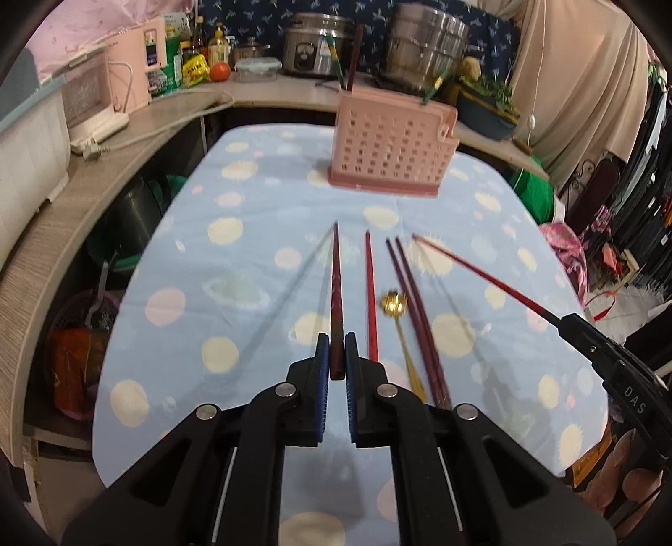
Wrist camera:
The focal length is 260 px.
z offset pixel (x=217, y=69) from pixel (x=366, y=224): 0.261 m
distance camera to pixel (x=415, y=350): 0.234 m
pixel (x=386, y=127) camera range: 0.298 m
pixel (x=463, y=205) depth (from camera): 0.399 m
pixel (x=361, y=247) distance from viewpoint: 0.305 m
